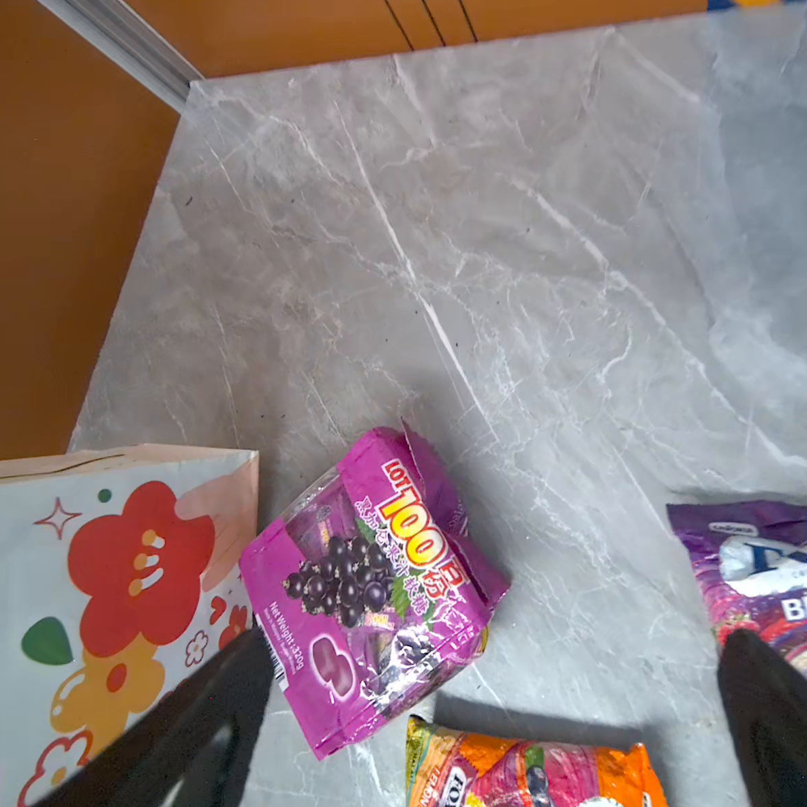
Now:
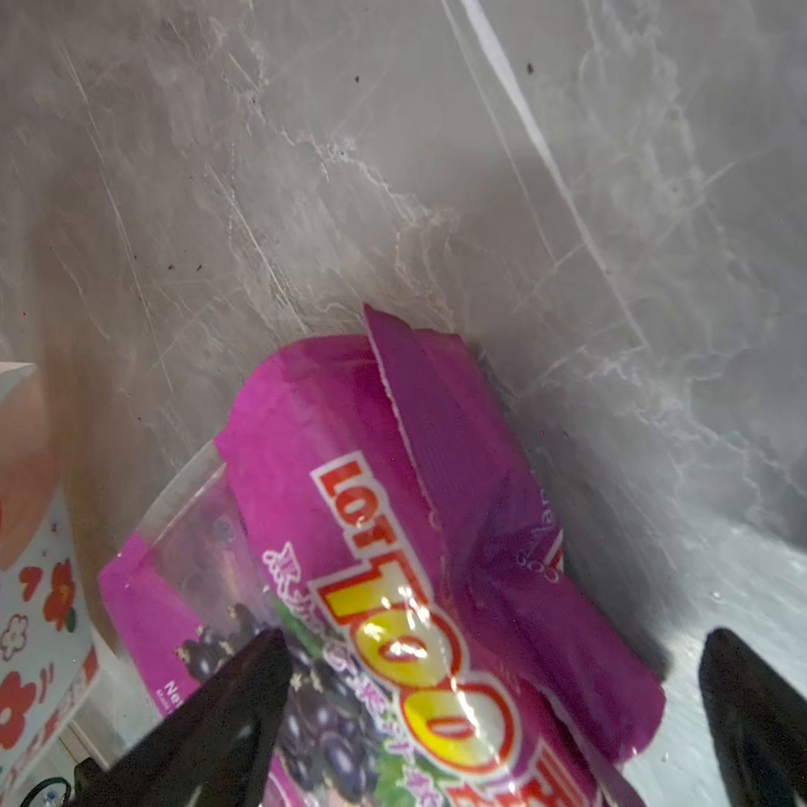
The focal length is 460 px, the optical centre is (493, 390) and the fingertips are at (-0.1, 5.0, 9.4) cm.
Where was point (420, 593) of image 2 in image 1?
[418, 498]
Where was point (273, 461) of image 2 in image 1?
[364, 467]
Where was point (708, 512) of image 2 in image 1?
[522, 503]
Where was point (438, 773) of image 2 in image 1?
[418, 572]
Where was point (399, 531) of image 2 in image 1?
[411, 481]
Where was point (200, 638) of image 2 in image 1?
[300, 570]
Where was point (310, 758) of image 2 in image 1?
[357, 602]
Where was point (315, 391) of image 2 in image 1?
[385, 440]
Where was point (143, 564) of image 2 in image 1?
[278, 533]
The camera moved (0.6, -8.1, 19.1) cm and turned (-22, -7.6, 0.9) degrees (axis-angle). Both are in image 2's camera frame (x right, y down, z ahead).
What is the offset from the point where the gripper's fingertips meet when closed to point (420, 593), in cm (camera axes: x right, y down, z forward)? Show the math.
Same point in image 1: (418, 498)
Lens distortion: small
With the camera's turn undone = (418, 498) rotated by (22, 7.6, -0.9) degrees = (481, 319)
Shift in y = 319 - 593 = -274 px
Pixels from centre = 319 - 390 = -71 px
Depth = (focal length * move down - pixels from centre * move ahead) / shift = (460 * (-8.1) - (-71) * 19.1) / (-274) = (-3726 - (-1356.1)) / (-274) = -2369.9 / (-274) = 8.6 cm
Right of the camera ≈ -1.4 cm
Down from the camera ≈ 3.6 cm
From the fingertips = (right, down, depth) - fingertips = (-1.4, 3.6, 8.6) - (-0.1, 5.0, 9.4) = (-1.3, -1.4, -0.8) cm
Between the fingers? maybe
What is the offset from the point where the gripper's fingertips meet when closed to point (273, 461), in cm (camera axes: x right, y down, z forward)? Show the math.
Same point in image 1: (364, 467)
Lens distortion: small
With the camera's turn undone = (364, 467) rotated by (22, 7.6, -0.9) degrees = (427, 290)
Shift in y = 290 - 461 = -171 px
Pixels from centre = 290 - 390 = -100 px
Depth = (focal length * move down - pixels from centre * move ahead) / shift = (460 * (-8.1) - (-100) * 19.1) / (-171) = (-3726 - (-1910)) / (-171) = -1816 / (-171) = 10.6 cm
Right of the camera ≈ -5.0 cm
Down from the camera ≈ 1.5 cm
From the fingertips = (right, down, depth) - fingertips = (-5.0, 1.5, 10.6) - (-0.1, 5.0, 9.4) = (-4.9, -3.5, 1.2) cm
Between the fingers? no
